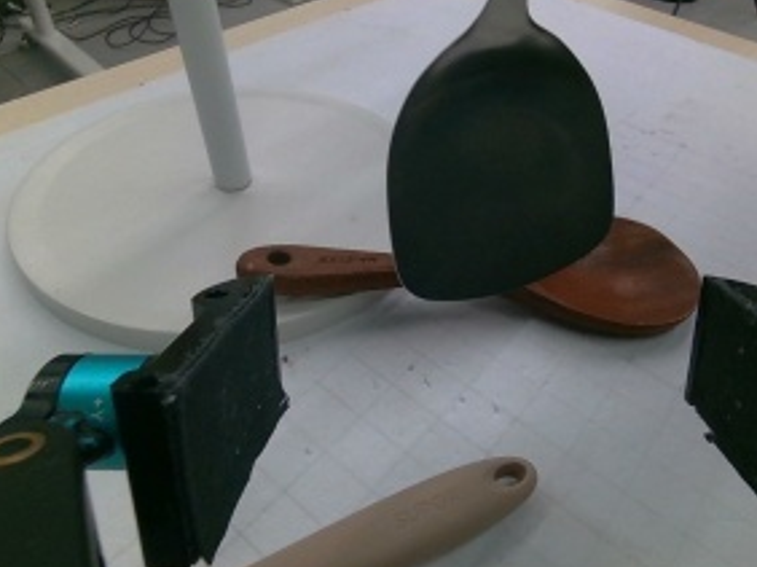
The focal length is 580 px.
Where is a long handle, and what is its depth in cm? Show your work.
Location: (310, 270)
Edges: (318, 248), (318, 294)
Span in the image = 294 - 248 = 46 px
True span ~ 2.0 cm
Distance = focal length * true span / span in the image = 580 * 2.0 / 46 = 25.2 cm
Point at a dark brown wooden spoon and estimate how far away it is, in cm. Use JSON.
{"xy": [626, 291], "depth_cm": 27.4}
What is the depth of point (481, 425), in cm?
22.8
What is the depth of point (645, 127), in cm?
40.7
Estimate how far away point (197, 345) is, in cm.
7.4
